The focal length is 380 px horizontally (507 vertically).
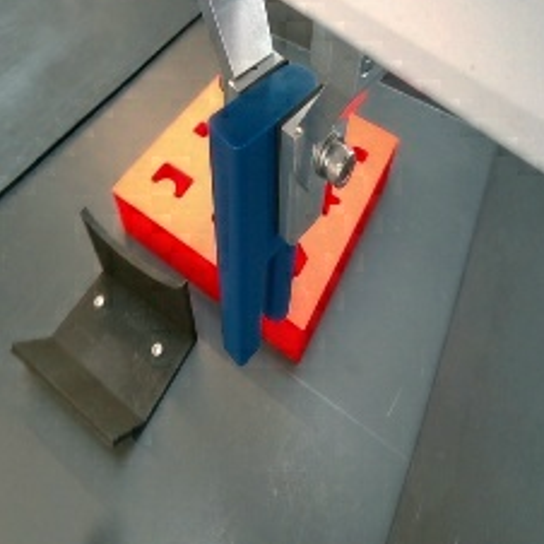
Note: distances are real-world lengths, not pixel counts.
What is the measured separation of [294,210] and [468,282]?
1.092 feet

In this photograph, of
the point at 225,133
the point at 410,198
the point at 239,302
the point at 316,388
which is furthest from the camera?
the point at 410,198

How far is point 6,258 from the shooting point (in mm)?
399

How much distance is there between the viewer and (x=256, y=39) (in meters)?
0.125

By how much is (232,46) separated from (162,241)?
28.2cm

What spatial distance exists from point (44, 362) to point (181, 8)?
493 millimetres

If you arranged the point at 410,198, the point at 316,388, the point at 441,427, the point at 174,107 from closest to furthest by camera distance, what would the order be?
the point at 441,427
the point at 316,388
the point at 410,198
the point at 174,107

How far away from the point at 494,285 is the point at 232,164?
0.349 meters

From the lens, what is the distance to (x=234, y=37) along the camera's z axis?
12.0 centimetres

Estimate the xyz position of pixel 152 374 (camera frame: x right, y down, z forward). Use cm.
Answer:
(-11.0, 7.1, 34.1)

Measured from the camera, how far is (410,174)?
485 mm

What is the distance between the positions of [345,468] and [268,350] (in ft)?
0.345

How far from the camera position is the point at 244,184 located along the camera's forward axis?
0.118 m

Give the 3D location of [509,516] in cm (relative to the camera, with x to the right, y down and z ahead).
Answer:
(15.4, 11.9, 24.6)

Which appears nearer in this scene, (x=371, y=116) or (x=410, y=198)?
(x=410, y=198)

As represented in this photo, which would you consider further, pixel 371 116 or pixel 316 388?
pixel 371 116

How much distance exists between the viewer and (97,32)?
0.522 m

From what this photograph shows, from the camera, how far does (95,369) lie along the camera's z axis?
0.340 metres

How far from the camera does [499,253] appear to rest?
39.3cm

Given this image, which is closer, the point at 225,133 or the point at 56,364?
the point at 225,133

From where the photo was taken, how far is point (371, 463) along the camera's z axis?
0.323 m

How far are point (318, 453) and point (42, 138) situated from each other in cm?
43.8

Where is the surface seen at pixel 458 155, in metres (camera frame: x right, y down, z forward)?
(0.248, -0.117, 0.505)
